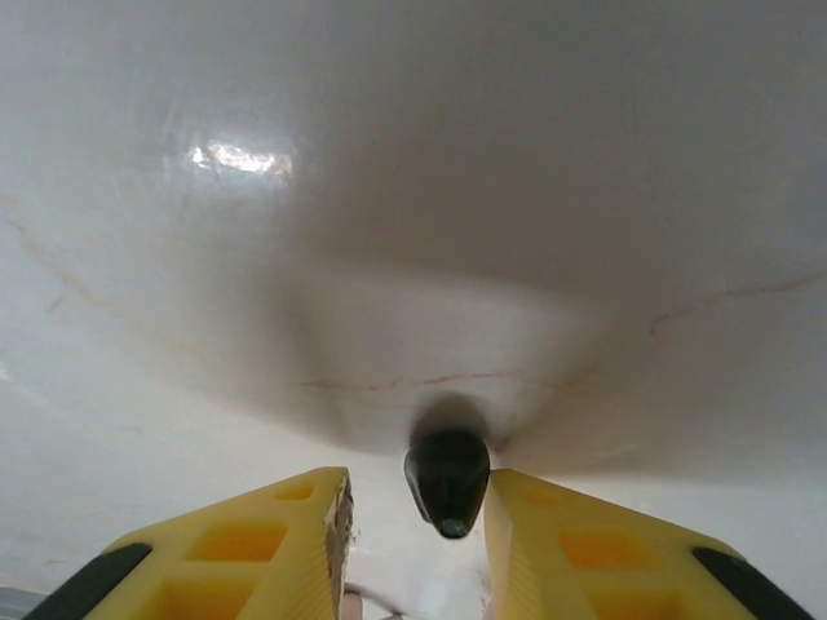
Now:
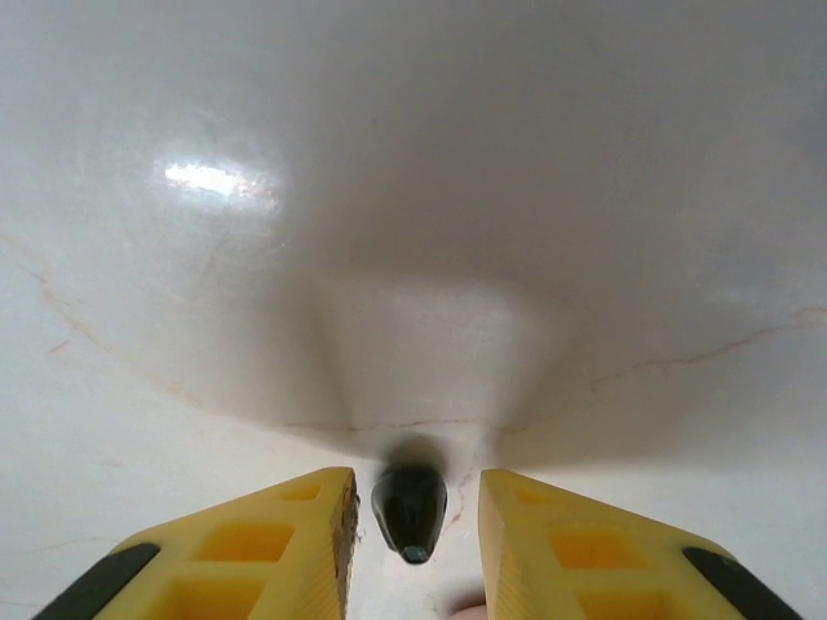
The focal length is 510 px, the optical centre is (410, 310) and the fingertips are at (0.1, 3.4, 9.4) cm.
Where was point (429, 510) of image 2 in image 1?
[469, 479]
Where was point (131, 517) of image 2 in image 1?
[163, 484]
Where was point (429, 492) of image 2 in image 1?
[469, 459]
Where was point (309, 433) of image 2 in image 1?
[327, 392]
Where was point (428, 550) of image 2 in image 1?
[467, 524]
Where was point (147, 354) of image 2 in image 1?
[143, 308]
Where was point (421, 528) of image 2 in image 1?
[460, 500]
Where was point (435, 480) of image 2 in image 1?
[470, 444]
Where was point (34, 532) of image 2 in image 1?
[77, 499]
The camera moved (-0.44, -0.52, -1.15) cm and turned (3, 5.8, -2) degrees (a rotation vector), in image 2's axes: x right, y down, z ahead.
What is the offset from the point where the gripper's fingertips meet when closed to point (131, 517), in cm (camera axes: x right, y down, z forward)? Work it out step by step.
Same point in image 1: (163, 484)
Lens distortion: small
Without the rotation = (163, 484) rotated by (-3, -5.8, 2) degrees = (83, 515)
Shift in x = 83 − 131 = -48 px
Pixels from centre = 83 − 410 = -327 px
Depth = (focal length × move right − pixels from centre × move ahead) / shift = (510 × (-0.44) − (-327) × (-1.15)) / (-48) = (-224.4 − 376.05) / (-48) = -600.45 / (-48) = 12.5 cm
Right of the camera ≈ -7.0 cm
Down from the camera ≈ 5.2 cm
Offset = (right, down, depth) − fingertips = (-7.0, 5.2, 12.5) − (0.1, 3.4, 9.4) = (-7.1, 1.8, 3.1) cm
Between the fingers? no
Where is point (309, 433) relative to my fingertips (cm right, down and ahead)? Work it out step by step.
Same point in image 1: (327, 392)
Lens distortion: small
Without the rotation = (327, 392) rotated by (-3, -5.8, 2) degrees = (268, 418)
Shift in x = 268 − 309 = -41 px
Pixels from centre = 268 − 410 = -142 px
Depth = (focal length × move right − pixels from centre × move ahead) / shift = (510 × (-0.44) − (-142) × (-1.15)) / (-41) = (-224.4 − 163.3) / (-41) = -387.7 / (-41) = 9.5 cm
Right of the camera = (x − centre x) × depth / focal length = (309 − 410) × 9.5 / 510 = -1.9 cm
Down from the camera = (y − centre y) × depth / focal length = (433 − 310) × 9.5 / 510 = 2.3 cm
Offset = (right, down, depth) − fingertips = (-1.9, 2.3, 9.5) − (0.1, 3.4, 9.4) = (-2.0, -1.1, 0.1) cm
Between the fingers? maybe
